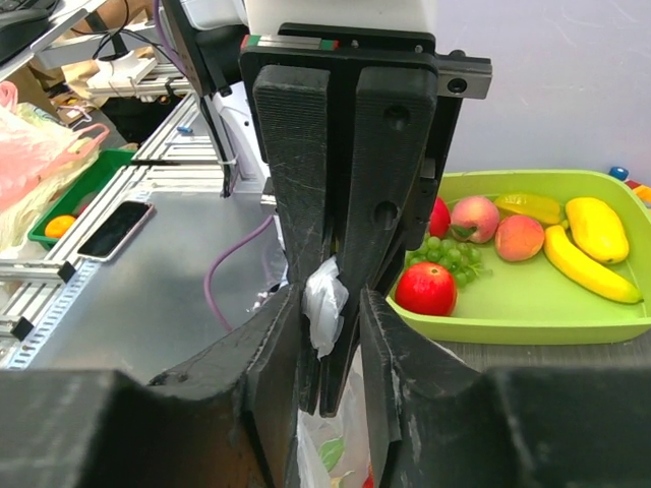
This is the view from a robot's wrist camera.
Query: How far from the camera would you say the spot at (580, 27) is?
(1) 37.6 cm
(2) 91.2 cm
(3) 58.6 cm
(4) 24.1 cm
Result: (3)
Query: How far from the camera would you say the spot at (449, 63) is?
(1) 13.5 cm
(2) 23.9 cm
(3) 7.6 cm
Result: (1)
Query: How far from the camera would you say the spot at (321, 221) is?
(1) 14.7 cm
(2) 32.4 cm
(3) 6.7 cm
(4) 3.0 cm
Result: (1)
